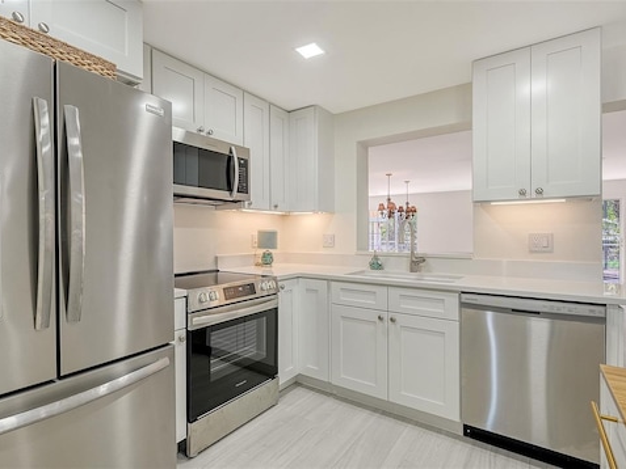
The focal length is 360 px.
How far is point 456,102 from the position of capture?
2.86m

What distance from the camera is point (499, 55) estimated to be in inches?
93.5

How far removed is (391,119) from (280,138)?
0.98 meters

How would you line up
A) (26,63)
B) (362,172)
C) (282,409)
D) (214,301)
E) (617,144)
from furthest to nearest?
(617,144) → (362,172) → (282,409) → (214,301) → (26,63)

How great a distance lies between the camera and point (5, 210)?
0.93 m

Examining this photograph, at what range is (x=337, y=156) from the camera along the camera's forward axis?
11.2 ft

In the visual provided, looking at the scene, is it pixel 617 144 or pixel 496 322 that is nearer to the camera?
pixel 496 322

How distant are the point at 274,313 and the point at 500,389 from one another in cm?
141

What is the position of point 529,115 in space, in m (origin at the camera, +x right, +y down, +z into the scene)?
(1.31, -0.73, 2.32)

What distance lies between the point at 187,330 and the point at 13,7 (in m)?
1.57

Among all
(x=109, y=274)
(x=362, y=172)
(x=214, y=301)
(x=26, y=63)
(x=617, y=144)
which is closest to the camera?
(x=26, y=63)

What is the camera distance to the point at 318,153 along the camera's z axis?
3.17 meters

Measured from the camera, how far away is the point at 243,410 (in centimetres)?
219

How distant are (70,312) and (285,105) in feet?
8.30

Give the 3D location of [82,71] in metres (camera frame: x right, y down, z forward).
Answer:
(-0.79, -0.56, 1.14)

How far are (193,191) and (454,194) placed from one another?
30.7ft

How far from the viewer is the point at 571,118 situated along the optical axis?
2.22 metres

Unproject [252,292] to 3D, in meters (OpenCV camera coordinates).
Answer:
(-0.40, 0.38, 2.27)

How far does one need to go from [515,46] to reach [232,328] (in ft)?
8.00

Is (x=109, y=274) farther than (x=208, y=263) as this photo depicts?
No

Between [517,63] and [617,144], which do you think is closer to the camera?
[517,63]

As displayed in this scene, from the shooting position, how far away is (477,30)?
2083 mm

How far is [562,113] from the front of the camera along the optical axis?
2.24 m
